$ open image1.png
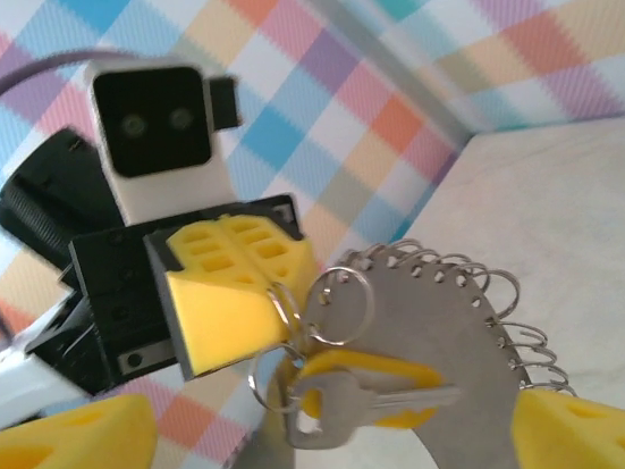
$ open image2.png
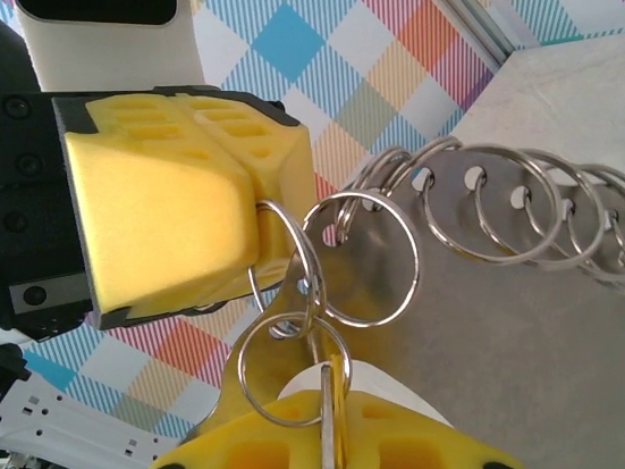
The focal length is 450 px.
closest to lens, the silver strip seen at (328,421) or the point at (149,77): silver strip seen at (328,421)
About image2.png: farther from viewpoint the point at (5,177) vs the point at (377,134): point at (377,134)
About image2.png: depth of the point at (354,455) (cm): 6.5
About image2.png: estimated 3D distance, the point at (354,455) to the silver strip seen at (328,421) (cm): 0.6
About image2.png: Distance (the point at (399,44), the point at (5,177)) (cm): 75.0
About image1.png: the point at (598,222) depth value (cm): 48.9
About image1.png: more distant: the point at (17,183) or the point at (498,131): point at (498,131)
